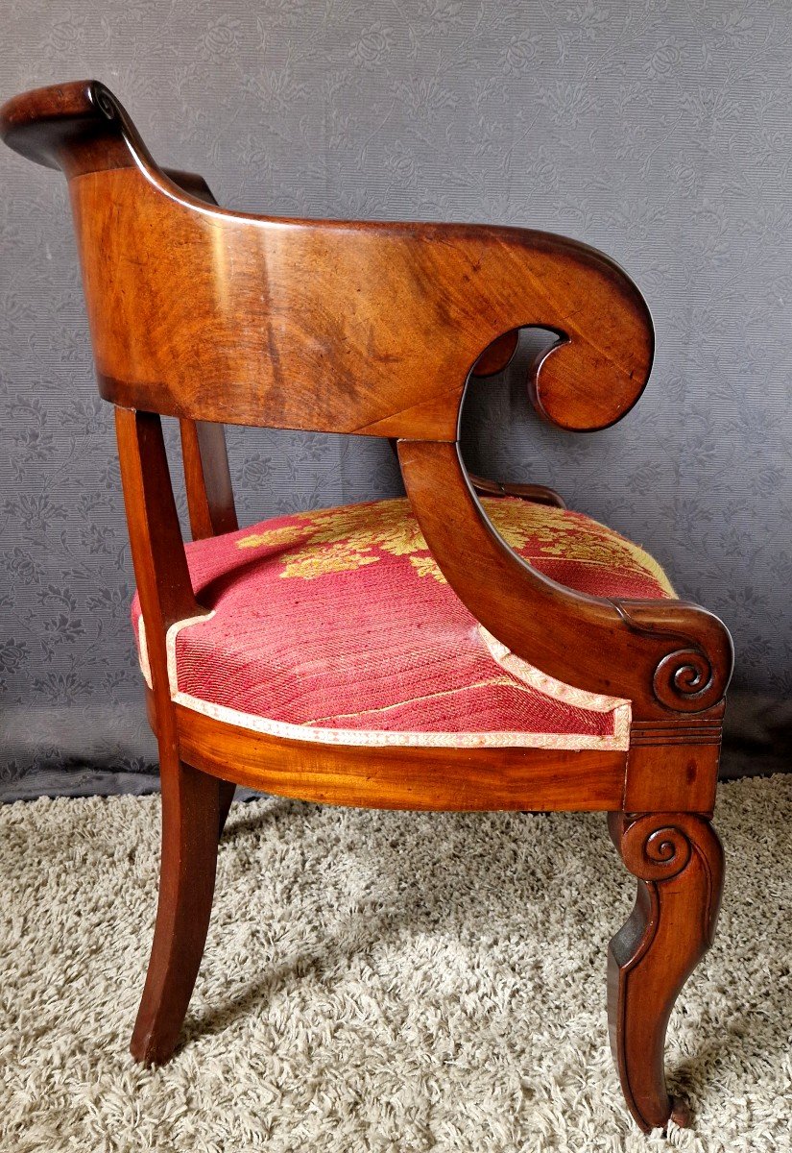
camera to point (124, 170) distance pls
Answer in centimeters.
about 101.0 centimetres
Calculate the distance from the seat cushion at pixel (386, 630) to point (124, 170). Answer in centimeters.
about 40.4 centimetres
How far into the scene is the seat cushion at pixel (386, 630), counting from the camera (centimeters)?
about 108.4 centimetres
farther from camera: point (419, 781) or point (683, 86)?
point (683, 86)
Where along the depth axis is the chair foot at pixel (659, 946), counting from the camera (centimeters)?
about 111.2 centimetres
